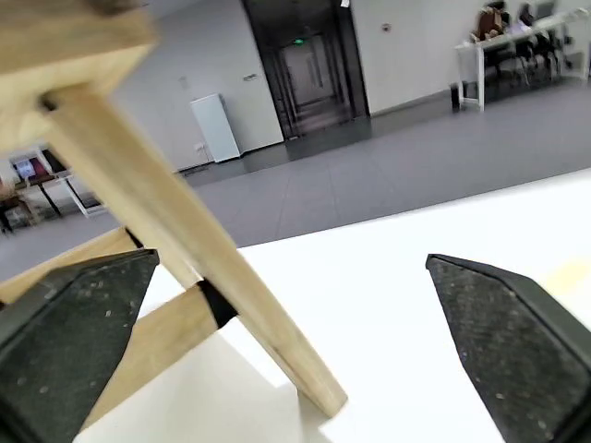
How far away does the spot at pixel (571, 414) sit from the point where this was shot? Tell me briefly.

4.6 centimetres, roughly.

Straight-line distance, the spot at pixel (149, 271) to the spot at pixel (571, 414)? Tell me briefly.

Somewhere around 10.7 centimetres.

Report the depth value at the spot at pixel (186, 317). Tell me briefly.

Roughly 13.8 centimetres from the viewpoint.

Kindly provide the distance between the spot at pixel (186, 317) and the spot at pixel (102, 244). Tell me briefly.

Somewhere around 19.1 centimetres.

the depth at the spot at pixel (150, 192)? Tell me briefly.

Roughly 11.4 centimetres from the viewpoint.

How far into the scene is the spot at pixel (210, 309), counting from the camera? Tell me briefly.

Approximately 14.2 centimetres.

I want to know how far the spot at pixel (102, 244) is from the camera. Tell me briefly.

Depth: 27.1 centimetres.

